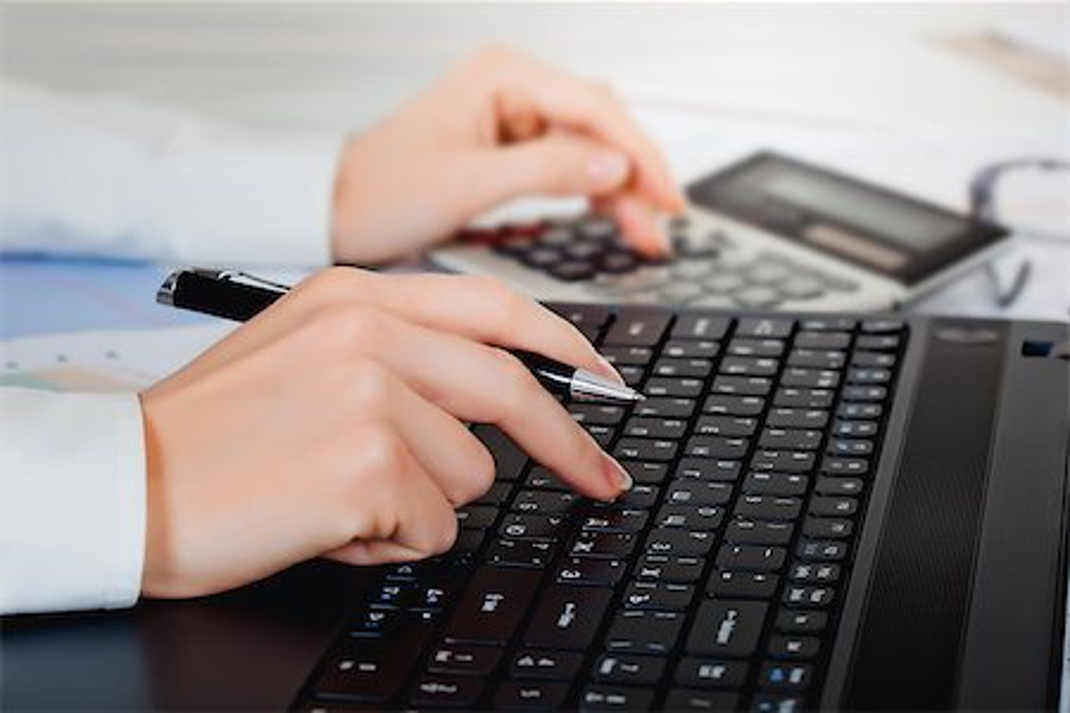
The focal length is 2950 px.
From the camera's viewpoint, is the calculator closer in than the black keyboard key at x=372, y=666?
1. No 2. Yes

1

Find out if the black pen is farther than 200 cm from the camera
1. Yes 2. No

2

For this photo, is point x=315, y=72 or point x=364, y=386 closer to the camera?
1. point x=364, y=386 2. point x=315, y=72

1

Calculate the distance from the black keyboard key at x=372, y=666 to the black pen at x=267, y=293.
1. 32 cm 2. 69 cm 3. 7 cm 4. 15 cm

4

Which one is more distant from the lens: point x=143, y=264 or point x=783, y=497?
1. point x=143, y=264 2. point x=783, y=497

1

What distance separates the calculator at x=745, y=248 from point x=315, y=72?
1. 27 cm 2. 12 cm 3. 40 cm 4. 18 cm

1

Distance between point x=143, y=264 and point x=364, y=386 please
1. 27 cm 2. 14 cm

1

